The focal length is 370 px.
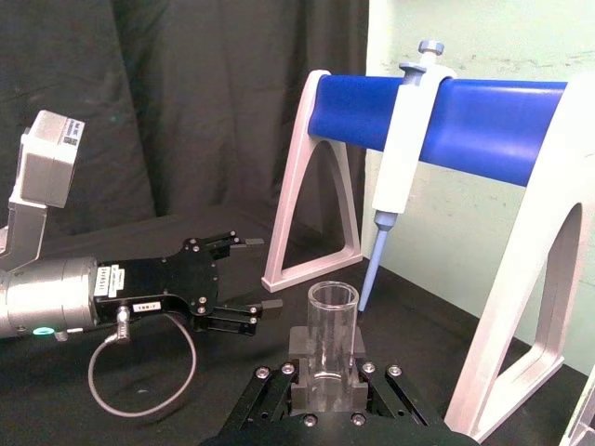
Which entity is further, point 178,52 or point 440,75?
point 178,52

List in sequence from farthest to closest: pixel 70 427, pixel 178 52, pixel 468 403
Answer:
pixel 178 52
pixel 70 427
pixel 468 403

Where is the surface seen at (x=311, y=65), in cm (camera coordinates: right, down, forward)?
(3.1, -32.8, 75.5)

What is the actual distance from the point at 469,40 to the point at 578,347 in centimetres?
57.1

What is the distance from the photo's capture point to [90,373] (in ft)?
0.915

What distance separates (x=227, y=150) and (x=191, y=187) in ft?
0.342

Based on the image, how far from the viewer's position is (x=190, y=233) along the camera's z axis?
2.130 ft

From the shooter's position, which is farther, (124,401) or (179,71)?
(179,71)

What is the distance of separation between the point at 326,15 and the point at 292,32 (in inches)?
3.09

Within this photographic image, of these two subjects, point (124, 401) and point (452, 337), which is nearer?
point (124, 401)

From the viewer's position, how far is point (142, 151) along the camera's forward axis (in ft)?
2.171

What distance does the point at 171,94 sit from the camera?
0.659 meters

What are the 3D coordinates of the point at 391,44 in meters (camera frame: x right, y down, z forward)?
(0.201, -0.382, 0.773)

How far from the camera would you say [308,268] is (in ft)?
1.757

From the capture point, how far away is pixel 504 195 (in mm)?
668

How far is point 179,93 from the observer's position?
665 mm

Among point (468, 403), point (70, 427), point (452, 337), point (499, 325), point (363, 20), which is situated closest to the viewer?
point (499, 325)

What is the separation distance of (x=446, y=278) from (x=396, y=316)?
1.386 feet

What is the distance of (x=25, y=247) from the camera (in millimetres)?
232

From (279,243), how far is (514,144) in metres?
0.300

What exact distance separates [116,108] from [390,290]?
0.525 m

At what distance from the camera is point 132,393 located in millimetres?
342

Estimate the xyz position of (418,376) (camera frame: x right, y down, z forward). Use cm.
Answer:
(12.4, 15.6, 37.1)
